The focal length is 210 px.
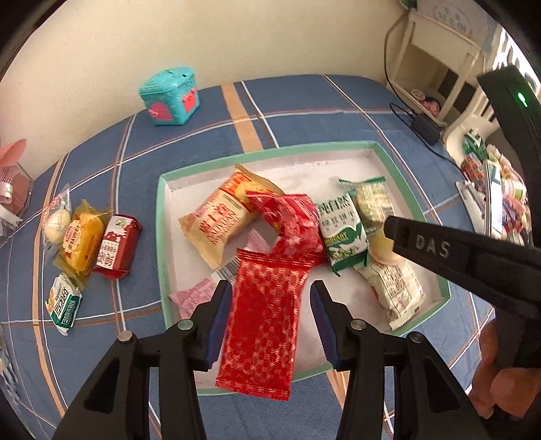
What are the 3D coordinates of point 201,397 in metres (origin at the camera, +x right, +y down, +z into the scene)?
(-0.066, 0.160, 0.146)

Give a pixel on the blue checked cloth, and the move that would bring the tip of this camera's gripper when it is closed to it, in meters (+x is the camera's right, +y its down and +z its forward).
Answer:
(304, 112), offset (0.058, -0.232, 0.167)

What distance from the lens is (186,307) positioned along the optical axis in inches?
5.98

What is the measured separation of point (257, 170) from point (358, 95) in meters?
0.32

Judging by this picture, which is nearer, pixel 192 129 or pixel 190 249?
pixel 190 249

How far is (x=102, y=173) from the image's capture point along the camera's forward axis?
0.24 meters

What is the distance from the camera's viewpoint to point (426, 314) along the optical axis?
0.526ft

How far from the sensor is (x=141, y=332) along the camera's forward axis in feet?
0.55

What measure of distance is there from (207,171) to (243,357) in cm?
19.4

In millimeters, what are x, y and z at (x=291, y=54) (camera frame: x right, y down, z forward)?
(50, -399, 337)

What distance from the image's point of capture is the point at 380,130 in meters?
0.30

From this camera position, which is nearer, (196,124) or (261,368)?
(261,368)

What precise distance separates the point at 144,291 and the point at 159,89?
27.2cm

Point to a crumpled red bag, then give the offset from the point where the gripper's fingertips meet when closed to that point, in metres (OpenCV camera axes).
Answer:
[291, 220], offset (0.017, -0.044, 0.033)

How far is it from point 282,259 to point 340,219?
73mm

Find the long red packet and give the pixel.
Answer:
(264, 325)

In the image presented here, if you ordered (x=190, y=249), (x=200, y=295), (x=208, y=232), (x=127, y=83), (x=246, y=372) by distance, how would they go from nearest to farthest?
(x=246, y=372), (x=200, y=295), (x=208, y=232), (x=190, y=249), (x=127, y=83)

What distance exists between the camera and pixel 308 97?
32.1 centimetres

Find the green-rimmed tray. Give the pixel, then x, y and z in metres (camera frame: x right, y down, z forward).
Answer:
[271, 152], at (0.002, -0.092, 0.228)

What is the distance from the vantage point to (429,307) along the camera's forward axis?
0.17 m

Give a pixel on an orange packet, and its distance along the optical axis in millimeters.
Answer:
(220, 220), 176 millimeters

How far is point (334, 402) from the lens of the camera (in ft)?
0.48
